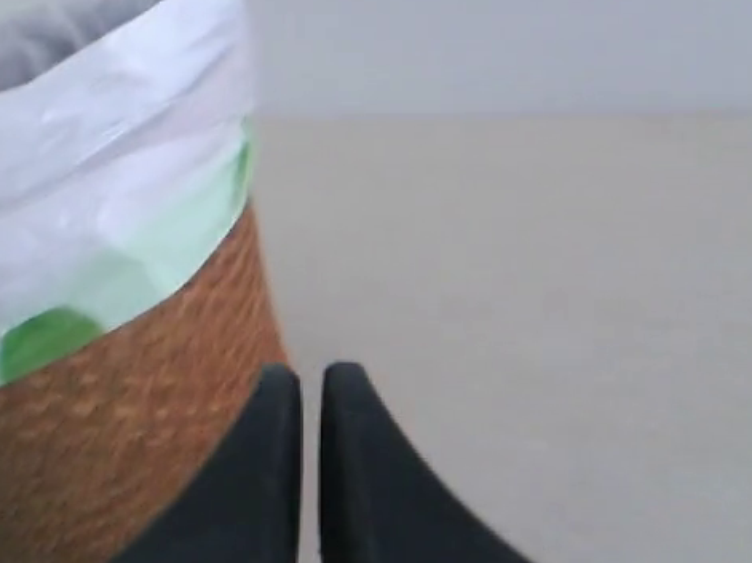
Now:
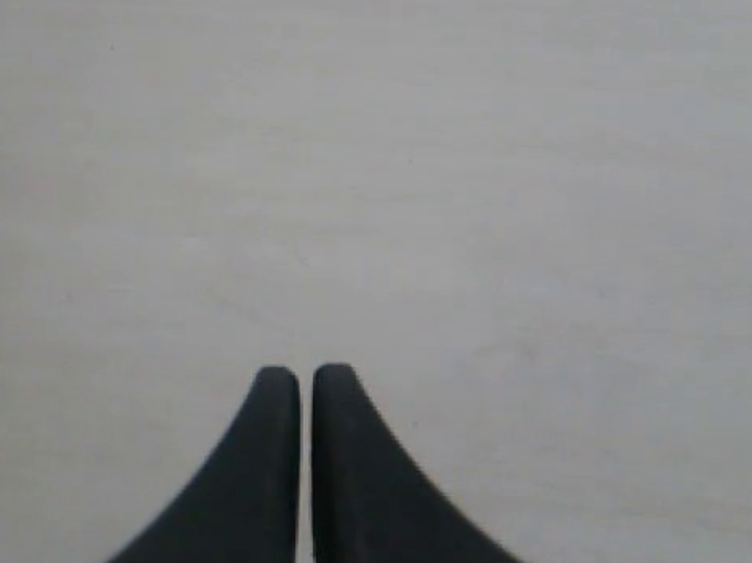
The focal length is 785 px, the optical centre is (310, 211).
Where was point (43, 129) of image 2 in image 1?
[382, 301]
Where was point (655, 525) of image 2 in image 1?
out of view
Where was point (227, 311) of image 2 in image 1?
[591, 531]
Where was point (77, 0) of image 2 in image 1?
[398, 158]
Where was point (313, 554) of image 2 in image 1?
on the gripper
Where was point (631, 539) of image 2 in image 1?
out of view
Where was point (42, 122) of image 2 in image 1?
[379, 292]
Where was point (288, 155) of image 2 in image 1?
[635, 340]
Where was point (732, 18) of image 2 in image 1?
out of view
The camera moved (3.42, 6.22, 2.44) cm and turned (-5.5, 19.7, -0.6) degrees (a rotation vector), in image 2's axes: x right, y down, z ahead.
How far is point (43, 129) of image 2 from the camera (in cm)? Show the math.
In image 1: (382, 301)
Lens distortion: small
With the camera's turn undone = (382, 301) rotated by (5.5, -19.7, 0.6) degrees = (107, 225)
Disparity in y = 225 - 129 = 96 px
Pixels from centre = 225 - 211 = 14 px
Depth = (focal length * move down - pixels from centre * move ahead) / disparity = (785 * 6.22 - 14 * 2.44) / 96 = (4882.7 - 34.16) / 96 = 4848.54 / 96 = 50.5 cm
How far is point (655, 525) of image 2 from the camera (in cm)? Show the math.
In image 1: out of view, so can't triangulate
Depth by eye ≈ 27.4 cm
